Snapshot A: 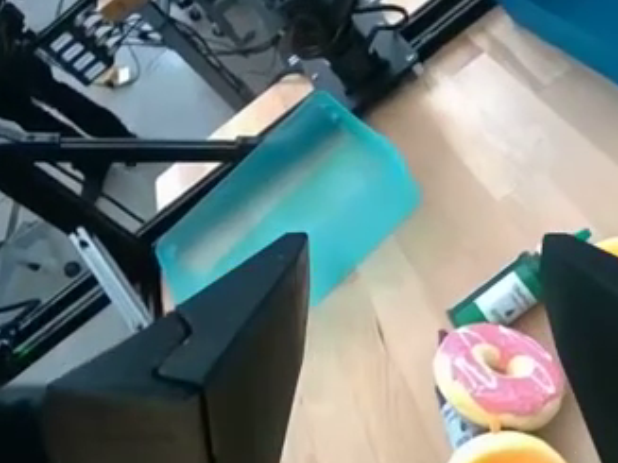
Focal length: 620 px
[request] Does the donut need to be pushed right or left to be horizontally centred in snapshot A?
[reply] Left
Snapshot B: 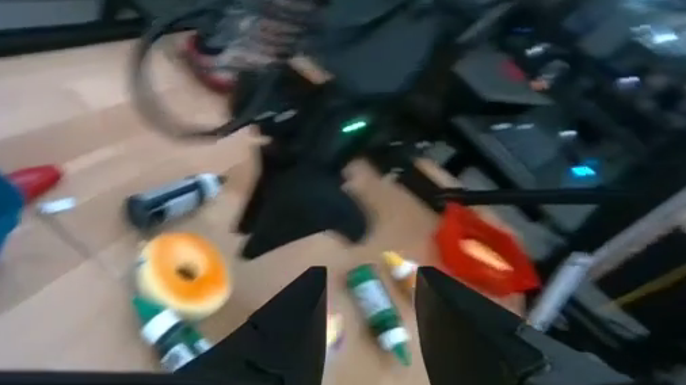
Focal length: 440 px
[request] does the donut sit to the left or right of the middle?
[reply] Left
